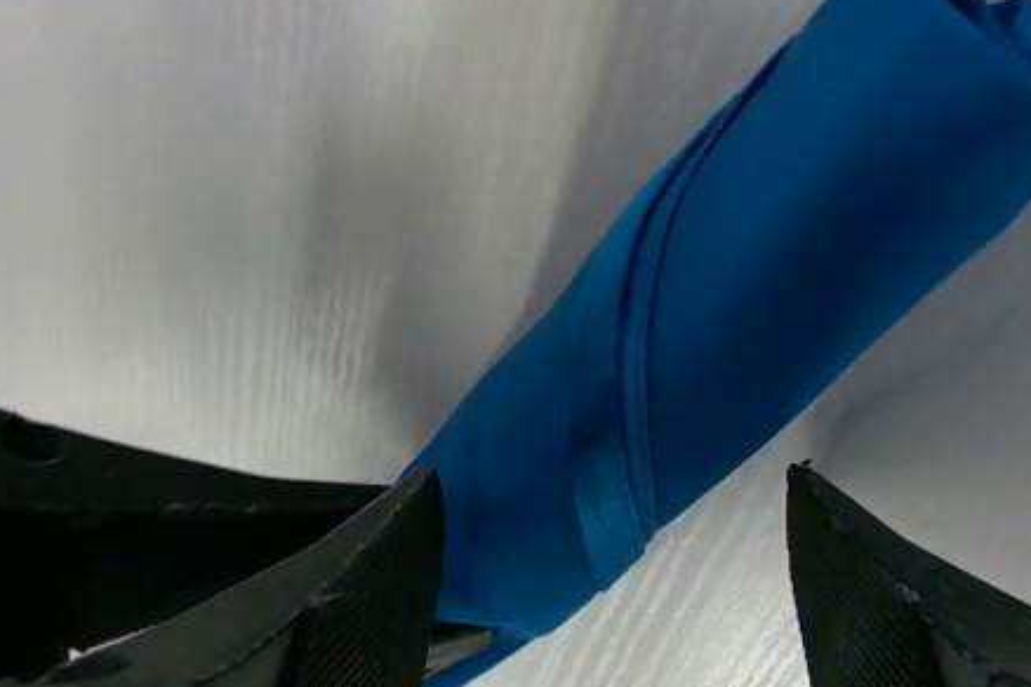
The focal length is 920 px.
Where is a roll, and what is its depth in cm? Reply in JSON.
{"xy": [770, 292], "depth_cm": 12.2}
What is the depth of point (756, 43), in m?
0.13
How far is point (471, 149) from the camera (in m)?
0.16
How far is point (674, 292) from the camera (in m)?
0.13
